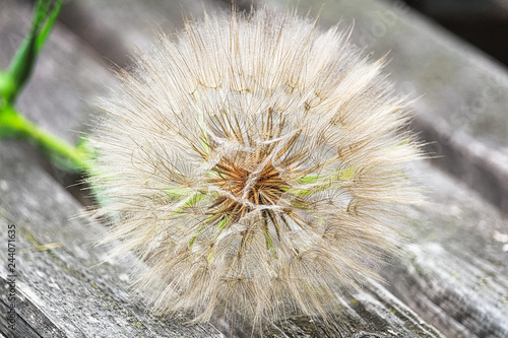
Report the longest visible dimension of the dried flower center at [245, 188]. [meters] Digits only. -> 0.019
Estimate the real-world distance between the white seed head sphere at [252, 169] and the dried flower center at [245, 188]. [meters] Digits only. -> 0.006
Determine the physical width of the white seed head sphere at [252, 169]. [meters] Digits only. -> 0.081
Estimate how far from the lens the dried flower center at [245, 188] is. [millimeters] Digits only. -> 196
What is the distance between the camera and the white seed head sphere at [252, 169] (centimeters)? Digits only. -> 19.9
